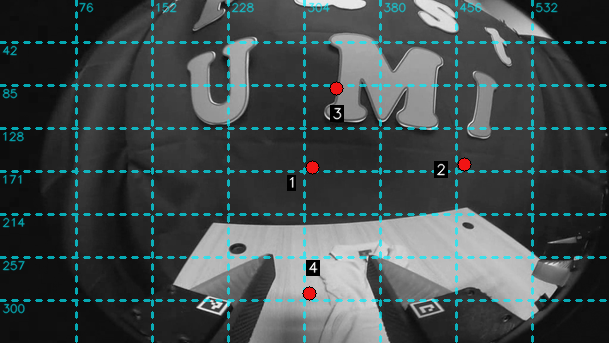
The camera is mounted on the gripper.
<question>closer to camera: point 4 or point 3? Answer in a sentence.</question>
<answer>Of point 3 and point 4, the one nearer the lens is point 4.</answer>
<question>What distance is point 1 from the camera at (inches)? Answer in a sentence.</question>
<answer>Along the camera's viewing axis, point 1 is 22.4 inches out.</answer>
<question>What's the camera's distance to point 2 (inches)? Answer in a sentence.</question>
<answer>Measured from the camera, point 2 is 20.9 inches away.</answer>
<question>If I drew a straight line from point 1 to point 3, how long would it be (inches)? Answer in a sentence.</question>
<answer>The actual distance between point 1 and point 3 is close to 10.7 inches.</answer>
